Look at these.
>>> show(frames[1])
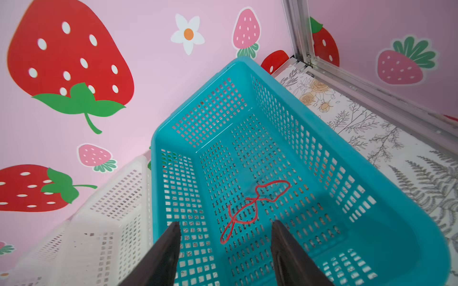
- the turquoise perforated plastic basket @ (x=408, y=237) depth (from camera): 11 cm
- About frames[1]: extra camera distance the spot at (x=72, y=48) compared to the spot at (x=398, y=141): 4 cm
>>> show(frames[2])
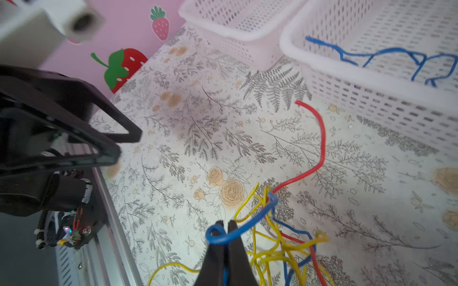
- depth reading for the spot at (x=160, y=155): 33 cm
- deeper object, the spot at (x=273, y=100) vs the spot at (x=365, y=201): The spot at (x=273, y=100)
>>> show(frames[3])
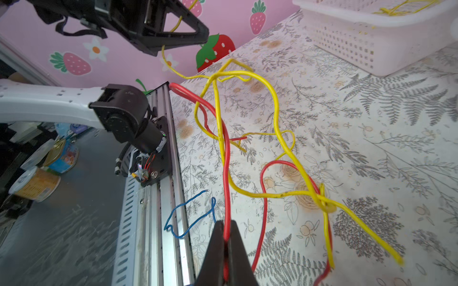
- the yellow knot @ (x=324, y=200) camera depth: 19 cm
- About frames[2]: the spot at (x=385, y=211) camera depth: 18 cm
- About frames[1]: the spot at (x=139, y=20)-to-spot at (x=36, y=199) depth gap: 13 cm
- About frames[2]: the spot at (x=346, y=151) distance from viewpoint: 22 cm
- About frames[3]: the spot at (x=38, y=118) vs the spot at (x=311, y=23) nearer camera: The spot at (x=38, y=118)
